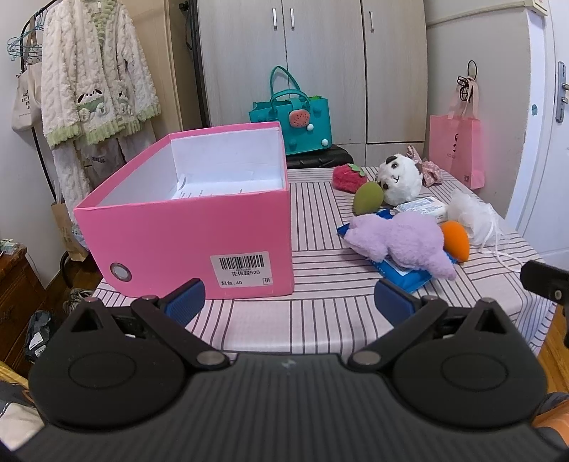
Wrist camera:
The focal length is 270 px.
Operator: Estimate the camera's range to the spot at x=425, y=229. Report lengths in centimetres.
Robot: 23.5
Operator: Depth to the spot at x=127, y=381, please. Report lengths in centimetres.
Robot: 4.5
Operator: How much distance separates the camera from the spot at x=128, y=272? Report lengths in centimetres.
Robot: 22.2
Operator: distance from the spot at x=425, y=229 to the spot at x=233, y=165? Report lengths in centimetres.
Robot: 34.3
Operator: From where the camera sits, does the spot at x=321, y=164 lie nearer than the spot at x=233, y=165? Yes or no?
Robot: No.
Operator: I need to know which of the spot at x=422, y=146 and the spot at x=240, y=187 is farther from the camera.
Robot: spot at x=422, y=146
Operator: Judging from the image, how far is the spot at x=128, y=272 from the spot at x=422, y=146? Report lengths in centimetres.
Robot: 140.0
